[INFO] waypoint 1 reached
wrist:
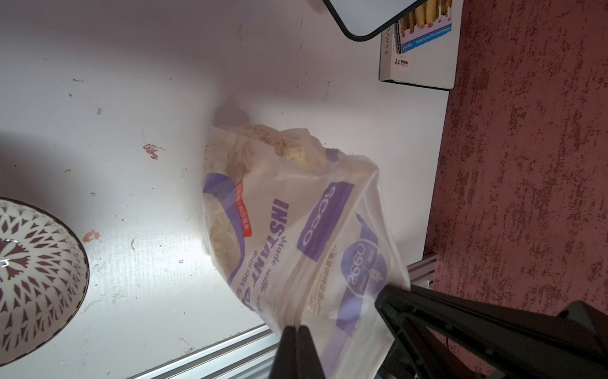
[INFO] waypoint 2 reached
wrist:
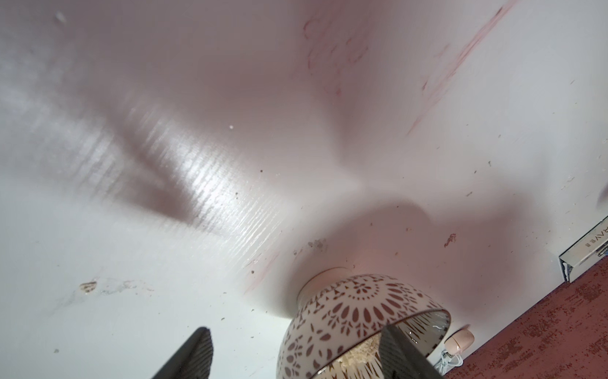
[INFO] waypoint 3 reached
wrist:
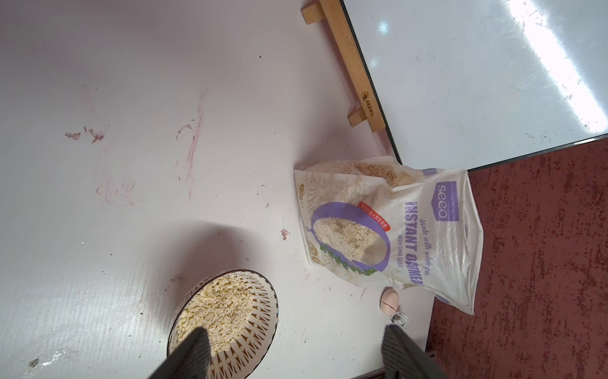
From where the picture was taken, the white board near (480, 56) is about 32.0 centimeters away.
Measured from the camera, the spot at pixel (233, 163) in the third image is 29.3 centimeters away.
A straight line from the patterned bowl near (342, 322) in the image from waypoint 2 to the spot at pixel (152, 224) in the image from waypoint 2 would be 9.9 centimeters long.
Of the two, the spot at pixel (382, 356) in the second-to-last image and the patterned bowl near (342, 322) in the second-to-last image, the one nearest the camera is the spot at pixel (382, 356) in the second-to-last image.
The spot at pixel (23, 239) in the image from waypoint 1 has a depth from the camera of 18.6 centimeters.
